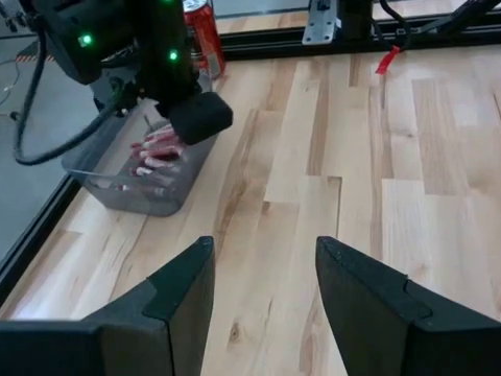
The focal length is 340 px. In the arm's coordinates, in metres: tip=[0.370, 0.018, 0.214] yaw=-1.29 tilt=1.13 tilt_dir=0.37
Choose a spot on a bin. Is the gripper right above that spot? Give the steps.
Bin: at (144, 178)
Spot straight below the gripper: below the image
Offset right in the image ~ -0.136 m
Offset up in the image ~ 0.200 m
Image right, in the arm's axes = (cos(yaw), sin(yaw)) = (cos(-1.29), sin(-1.29)) = (0.277, -0.961)
Image up, in the arm's axes = (-sin(yaw), cos(yaw)) = (0.961, 0.277)
Move = offset right * image right + offset up * image up = -0.136 * (0.277, -0.961) + 0.200 * (0.961, 0.277) = (0.155, 0.186) m
Target = tip + move = (0.370, 0.018) + (0.155, 0.186) = (0.525, 0.204) m
Distance to move = sqrt(0.155**2 + 0.186**2) = 0.242 m
Lined up (within 0.02 m)? 0.242 >= 0.02, so no
